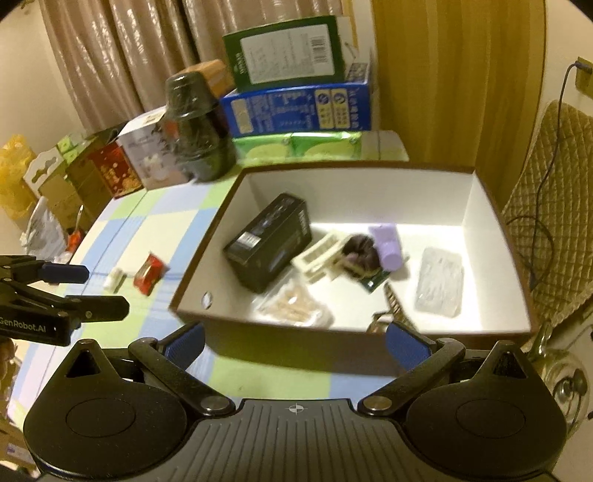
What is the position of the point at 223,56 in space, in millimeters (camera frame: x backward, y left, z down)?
(-1155, 380, -1069)

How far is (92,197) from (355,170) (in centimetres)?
129.5

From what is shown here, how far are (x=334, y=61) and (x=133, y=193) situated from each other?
59.9 cm

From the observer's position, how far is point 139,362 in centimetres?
7.1

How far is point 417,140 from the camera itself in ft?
2.087

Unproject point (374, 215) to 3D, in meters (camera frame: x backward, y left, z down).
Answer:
(-0.408, -0.120, -0.064)

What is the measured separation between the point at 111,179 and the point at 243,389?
2.092ft

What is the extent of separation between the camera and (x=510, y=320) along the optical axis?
0.204 metres

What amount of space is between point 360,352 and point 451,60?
0.667 metres

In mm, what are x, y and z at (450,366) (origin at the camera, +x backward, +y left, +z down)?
(-70, -47, 33)

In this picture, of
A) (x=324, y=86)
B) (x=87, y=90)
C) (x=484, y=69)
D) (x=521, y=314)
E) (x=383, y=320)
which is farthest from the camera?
(x=87, y=90)

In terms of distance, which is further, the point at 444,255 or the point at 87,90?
the point at 87,90

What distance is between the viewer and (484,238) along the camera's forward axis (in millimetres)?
288

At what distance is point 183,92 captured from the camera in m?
0.428

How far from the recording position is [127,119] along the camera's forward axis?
52.59 inches

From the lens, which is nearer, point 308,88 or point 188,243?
point 308,88

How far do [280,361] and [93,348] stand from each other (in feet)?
0.783

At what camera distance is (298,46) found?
350 mm

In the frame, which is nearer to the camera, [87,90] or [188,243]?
[188,243]

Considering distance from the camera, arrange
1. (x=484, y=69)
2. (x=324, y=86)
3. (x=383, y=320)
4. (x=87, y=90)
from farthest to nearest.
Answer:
(x=87, y=90), (x=484, y=69), (x=324, y=86), (x=383, y=320)

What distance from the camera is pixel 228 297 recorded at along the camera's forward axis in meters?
0.348

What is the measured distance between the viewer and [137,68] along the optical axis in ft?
3.625

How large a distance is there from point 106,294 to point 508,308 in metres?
0.610
